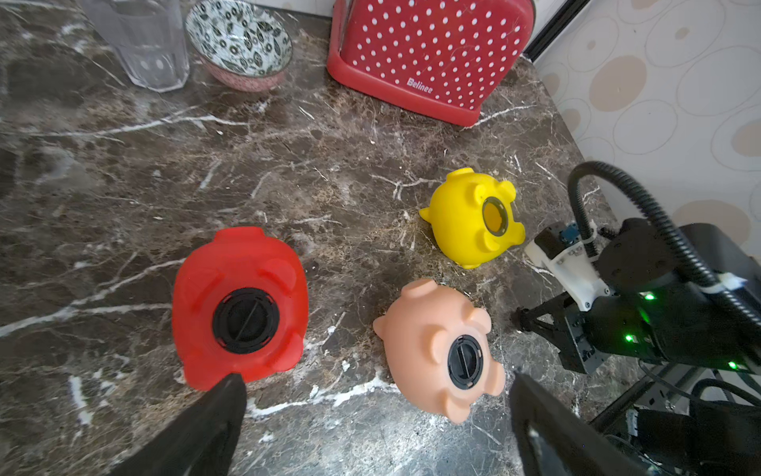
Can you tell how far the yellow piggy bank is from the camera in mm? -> about 311 millimetres
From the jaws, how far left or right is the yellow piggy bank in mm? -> right by 107 millimetres
